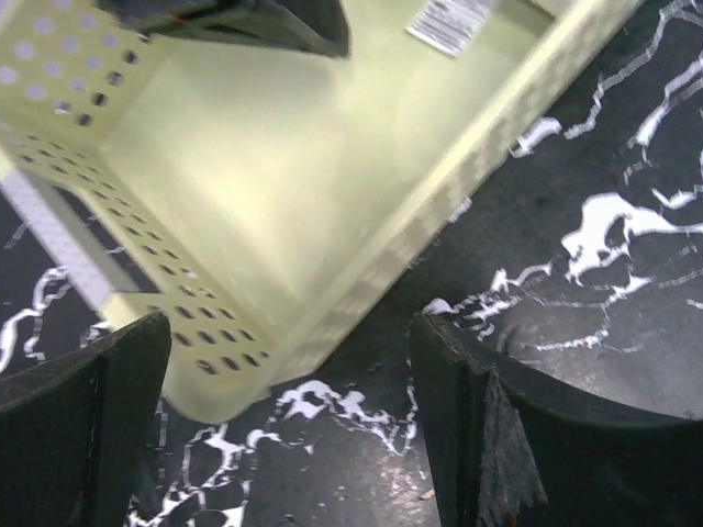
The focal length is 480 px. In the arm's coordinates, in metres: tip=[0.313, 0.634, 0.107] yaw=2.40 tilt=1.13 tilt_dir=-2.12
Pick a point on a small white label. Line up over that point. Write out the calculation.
Small white label: pixel (448, 22)
Where the gripper would land: (302, 326)
Error right in the image ≈ 0.053 m
Error up in the image ≈ 0.149 m
Image right, in the arm's axes = (cos(yaw), sin(yaw)) = (cos(2.40), sin(2.40)) = (-0.737, 0.675)
Image up, in the arm's axes = (-sin(yaw), cos(yaw)) = (-0.675, -0.737)
Move = error right * image right + error up * image up = 0.053 * (-0.737, 0.675) + 0.149 * (-0.675, -0.737) = (-0.140, -0.074) m
New position = tip + move = (0.313, 0.634) + (-0.140, -0.074) = (0.173, 0.560) m
Length of the move = sqrt((-0.140)^2 + (-0.074)^2) = 0.158 m
Lined up to begin with (within 0.02 m)? 0.158 >= 0.02, so no
